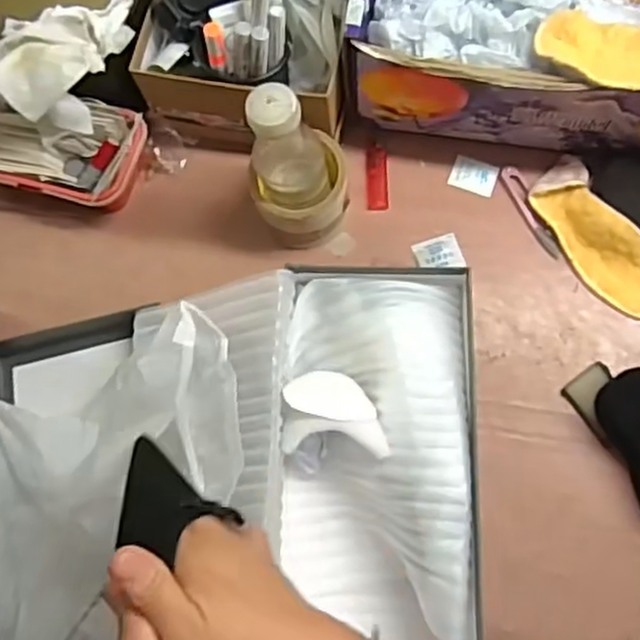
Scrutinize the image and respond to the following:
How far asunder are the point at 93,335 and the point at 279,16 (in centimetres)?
33.7

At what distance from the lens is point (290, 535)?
605mm

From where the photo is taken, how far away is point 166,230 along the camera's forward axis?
0.734 m

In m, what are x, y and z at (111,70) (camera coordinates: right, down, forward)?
(-0.184, -0.223, 0.619)

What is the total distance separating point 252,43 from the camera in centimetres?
58.1

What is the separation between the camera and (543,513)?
0.615 meters

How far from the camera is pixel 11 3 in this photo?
64.5cm

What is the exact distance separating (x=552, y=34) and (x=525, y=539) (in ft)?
1.395

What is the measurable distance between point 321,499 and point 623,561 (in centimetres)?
25.2

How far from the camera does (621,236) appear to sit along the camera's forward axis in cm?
62.9

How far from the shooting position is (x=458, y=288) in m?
0.622

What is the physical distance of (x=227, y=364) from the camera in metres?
0.550

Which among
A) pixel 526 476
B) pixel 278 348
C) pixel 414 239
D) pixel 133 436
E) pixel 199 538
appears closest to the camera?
pixel 199 538

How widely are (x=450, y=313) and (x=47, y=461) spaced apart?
0.338 metres

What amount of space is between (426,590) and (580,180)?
39.0cm

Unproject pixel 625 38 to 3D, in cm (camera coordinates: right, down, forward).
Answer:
(26.4, -24.2, 56.1)

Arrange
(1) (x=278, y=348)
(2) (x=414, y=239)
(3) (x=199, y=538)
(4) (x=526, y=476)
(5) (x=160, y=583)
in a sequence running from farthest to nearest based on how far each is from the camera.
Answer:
(2) (x=414, y=239) → (4) (x=526, y=476) → (1) (x=278, y=348) → (3) (x=199, y=538) → (5) (x=160, y=583)

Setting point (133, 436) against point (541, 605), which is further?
point (541, 605)

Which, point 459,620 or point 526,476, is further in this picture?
point 526,476

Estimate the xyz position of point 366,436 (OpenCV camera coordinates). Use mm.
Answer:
(37, 84, 555)

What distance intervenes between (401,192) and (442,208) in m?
0.044

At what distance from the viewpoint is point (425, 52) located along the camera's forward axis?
1.891 ft

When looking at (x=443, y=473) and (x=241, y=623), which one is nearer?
(x=241, y=623)
